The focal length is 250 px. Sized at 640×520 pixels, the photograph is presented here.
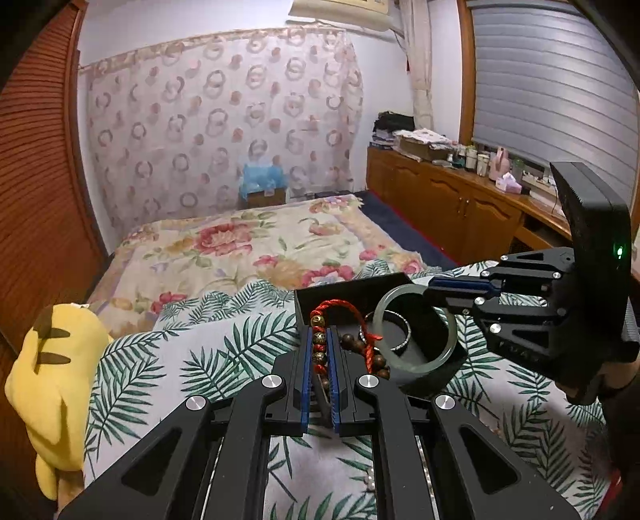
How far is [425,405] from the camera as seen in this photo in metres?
0.069

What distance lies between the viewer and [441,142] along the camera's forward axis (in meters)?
1.409

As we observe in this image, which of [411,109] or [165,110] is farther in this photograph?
[411,109]

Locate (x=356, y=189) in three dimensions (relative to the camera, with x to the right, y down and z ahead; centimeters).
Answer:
(35.4, -79.5, 225.2)

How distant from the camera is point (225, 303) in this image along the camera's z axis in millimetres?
655

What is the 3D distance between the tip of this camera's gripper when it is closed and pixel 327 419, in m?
0.102

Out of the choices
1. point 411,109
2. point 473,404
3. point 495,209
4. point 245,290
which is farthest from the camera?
point 411,109

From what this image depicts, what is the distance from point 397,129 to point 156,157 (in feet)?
6.471

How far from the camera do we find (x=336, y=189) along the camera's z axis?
6.987ft

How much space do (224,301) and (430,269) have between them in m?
0.704

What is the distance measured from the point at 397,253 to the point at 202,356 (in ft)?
2.798

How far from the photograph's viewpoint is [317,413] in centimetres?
19.5

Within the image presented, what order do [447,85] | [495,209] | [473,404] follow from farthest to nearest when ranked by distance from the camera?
[447,85] > [495,209] > [473,404]

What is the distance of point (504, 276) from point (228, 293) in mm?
697

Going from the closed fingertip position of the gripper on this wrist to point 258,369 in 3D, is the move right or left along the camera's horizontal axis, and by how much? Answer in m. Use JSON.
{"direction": "left", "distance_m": 0.062}

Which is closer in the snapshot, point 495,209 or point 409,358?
point 409,358

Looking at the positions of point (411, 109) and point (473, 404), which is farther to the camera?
point (411, 109)

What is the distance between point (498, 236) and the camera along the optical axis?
109.5 centimetres

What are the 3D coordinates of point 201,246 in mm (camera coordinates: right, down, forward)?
(-520, -113, 988)

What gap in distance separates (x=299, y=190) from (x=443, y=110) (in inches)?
57.81

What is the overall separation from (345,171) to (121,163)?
193.9 cm

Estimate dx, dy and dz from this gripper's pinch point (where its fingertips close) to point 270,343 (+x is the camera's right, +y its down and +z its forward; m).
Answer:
(-0.054, 0.043, 0.127)

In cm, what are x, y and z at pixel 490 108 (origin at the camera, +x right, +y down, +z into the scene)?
(127.3, -122.5, 119.0)

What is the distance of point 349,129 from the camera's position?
188.0 centimetres

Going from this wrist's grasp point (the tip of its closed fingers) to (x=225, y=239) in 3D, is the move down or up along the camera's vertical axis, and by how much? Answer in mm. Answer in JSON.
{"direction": "up", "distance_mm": 182}

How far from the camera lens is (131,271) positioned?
763 mm

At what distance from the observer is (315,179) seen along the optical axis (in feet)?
6.669
